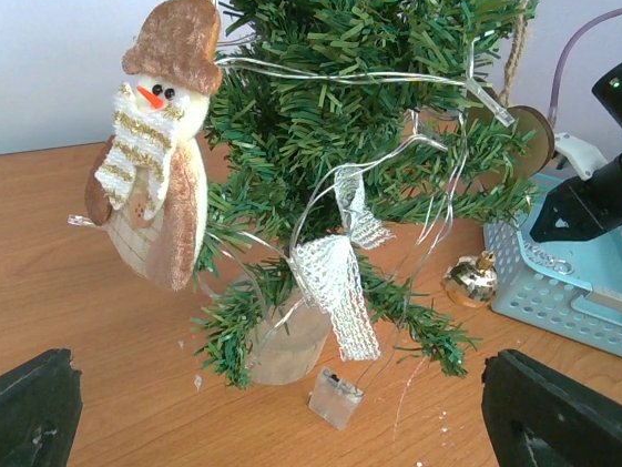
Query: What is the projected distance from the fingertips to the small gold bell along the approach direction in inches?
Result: 7.3 inches along the approach axis.
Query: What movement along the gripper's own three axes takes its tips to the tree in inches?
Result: Shift 0.8 inches right, 2.9 inches up and 3.8 inches forward.
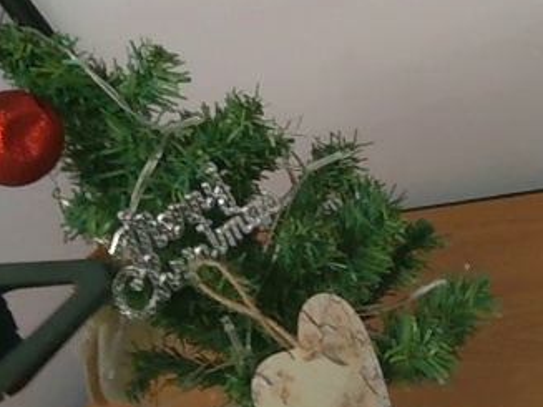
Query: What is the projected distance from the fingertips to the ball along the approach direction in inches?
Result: 8.1 inches along the approach axis.
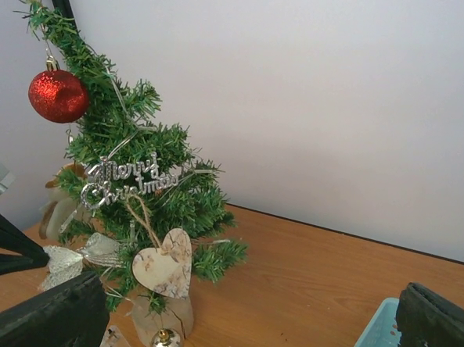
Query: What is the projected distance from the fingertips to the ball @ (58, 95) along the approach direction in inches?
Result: 8.2 inches along the approach axis.
